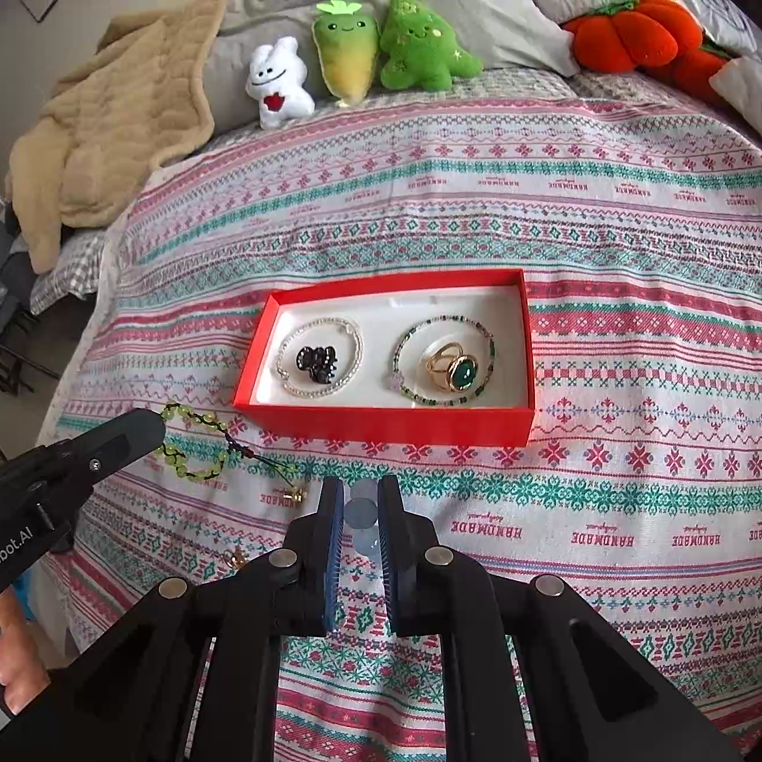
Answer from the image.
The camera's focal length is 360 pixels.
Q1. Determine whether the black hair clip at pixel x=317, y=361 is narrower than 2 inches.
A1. yes

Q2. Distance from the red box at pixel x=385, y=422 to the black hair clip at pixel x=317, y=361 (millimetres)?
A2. 57 millimetres

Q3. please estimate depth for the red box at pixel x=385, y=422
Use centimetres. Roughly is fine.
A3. 20 centimetres

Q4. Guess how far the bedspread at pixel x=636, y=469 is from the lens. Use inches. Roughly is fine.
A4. 7 inches

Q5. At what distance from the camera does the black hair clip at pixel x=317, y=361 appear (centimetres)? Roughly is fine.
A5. 22 centimetres

